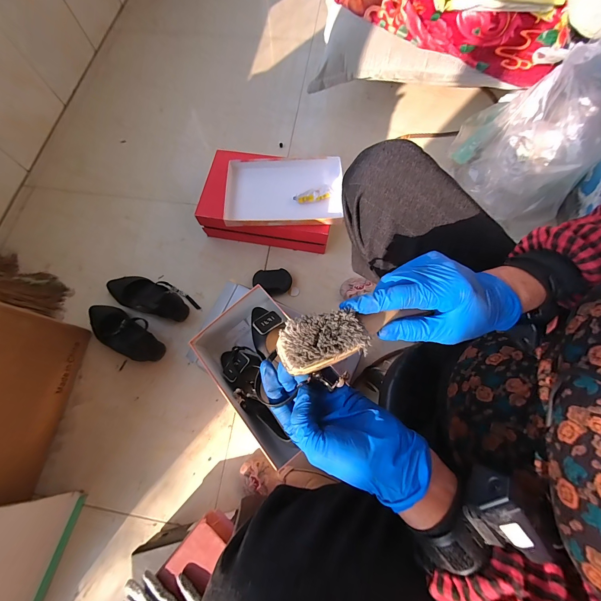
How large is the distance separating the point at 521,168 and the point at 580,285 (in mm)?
533

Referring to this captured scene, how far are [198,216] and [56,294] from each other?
438mm

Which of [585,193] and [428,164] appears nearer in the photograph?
[428,164]

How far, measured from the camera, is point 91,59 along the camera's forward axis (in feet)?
3.439

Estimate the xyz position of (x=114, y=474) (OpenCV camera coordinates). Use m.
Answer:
(-0.407, 0.380, 0.651)

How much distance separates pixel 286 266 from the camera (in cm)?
79.8

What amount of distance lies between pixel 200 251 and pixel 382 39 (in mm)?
681

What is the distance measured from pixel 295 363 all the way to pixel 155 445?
61.1 cm

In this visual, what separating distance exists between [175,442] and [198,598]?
300 millimetres

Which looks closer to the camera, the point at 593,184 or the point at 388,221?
the point at 388,221

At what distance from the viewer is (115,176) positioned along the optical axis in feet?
2.940

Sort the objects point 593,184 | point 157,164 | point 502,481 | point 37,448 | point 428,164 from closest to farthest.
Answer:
point 502,481, point 428,164, point 37,448, point 593,184, point 157,164

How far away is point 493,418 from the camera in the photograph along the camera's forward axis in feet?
1.055

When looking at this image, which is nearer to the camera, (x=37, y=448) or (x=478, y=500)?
(x=478, y=500)

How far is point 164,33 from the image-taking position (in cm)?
108.5

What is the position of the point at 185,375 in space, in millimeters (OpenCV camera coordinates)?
(-281, 182, 723)

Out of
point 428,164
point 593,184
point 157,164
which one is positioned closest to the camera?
point 428,164

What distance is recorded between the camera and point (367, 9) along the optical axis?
652 millimetres

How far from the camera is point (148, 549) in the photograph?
0.533m

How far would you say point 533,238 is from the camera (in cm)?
32.4

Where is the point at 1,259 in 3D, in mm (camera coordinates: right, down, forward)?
(-819, -114, 793)

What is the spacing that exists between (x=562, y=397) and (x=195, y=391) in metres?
0.672

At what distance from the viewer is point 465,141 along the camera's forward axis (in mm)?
775
